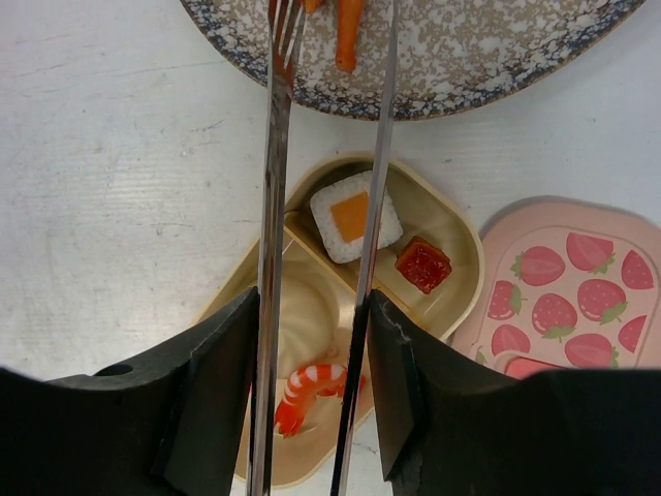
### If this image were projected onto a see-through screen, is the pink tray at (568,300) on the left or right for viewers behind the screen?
left

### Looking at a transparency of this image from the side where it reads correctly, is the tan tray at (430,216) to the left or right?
right

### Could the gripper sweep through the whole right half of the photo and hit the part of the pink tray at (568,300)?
yes

